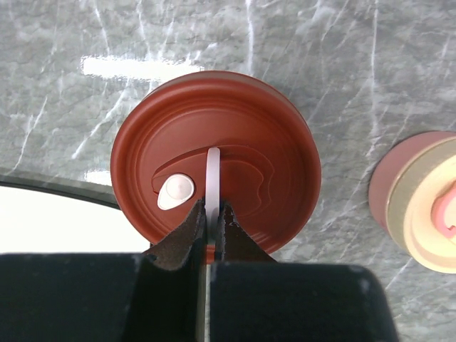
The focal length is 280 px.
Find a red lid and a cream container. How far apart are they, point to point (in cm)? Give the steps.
Red lid: pixel (242, 172), depth ≈ 14.6 cm
Cream container: pixel (427, 206), depth ≈ 22.1 cm
Offset in the image plane ≈ 15.6 cm
Depth offset = 22.1 - 14.6 = 7.5 cm
Straight-line distance = √(offset in the image plane² + depth offset²) = √(15.6² + 7.5²) = 17.3 cm
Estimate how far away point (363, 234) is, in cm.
29.8
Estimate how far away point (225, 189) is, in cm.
14.9
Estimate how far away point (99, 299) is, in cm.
3.0
